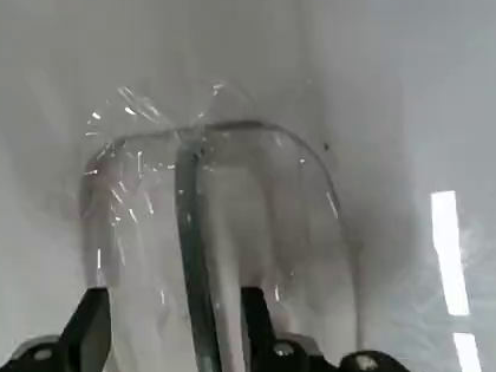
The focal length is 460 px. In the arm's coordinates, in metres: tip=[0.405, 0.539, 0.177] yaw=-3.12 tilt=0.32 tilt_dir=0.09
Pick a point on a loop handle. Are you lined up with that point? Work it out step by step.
Loop handle: pixel (198, 286)
Where the gripper would land: (198, 278)
Error right in the picture ≈ 0.000 m
Error up in the picture ≈ -0.003 m
Picture right, in the arm's axes = (cos(yaw), sin(yaw)) = (cos(-3.12), sin(-3.12)) = (-1.000, -0.022)
Picture up, in the arm's axes = (-sin(yaw), cos(yaw)) = (0.022, -1.000)
Move = error right × picture right + error up × picture up = 0.000 × (-1.000, -0.022) + (-0.003) × (0.022, -1.000) = (0.000, 0.003) m
New position = tip + move = (0.405, 0.539) + (0.000, 0.003) = (0.405, 0.542) m
Distance to move = √(0.000² + 0.003²) = 0.003 m
Lined up (within 0.02 m)? 0.003 < 0.02, so yes
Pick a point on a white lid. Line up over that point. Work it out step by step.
White lid: pixel (25, 121)
Where the gripper would land: (198, 278)
Error right in the picture ≈ -0.079 m
Error up in the picture ≈ 0.059 m
Picture right, in the arm's axes = (cos(yaw), sin(yaw)) = (cos(-3.12), sin(-3.12)) = (-1.000, -0.022)
Picture up, in the arm's axes = (-sin(yaw), cos(yaw)) = (0.022, -1.000)
Move = error right × picture right + error up × picture up = -0.079 × (-1.000, -0.022) + 0.059 × (0.022, -1.000) = (0.080, -0.057) m
New position = tip + move = (0.405, 0.539) + (0.080, -0.057) = (0.485, 0.482) m
Distance to move = √(0.080² + (-0.057)²) = 0.098 m
Lined up to begin with (within 0.02 m)? 0.098 ≥ 0.02, so no
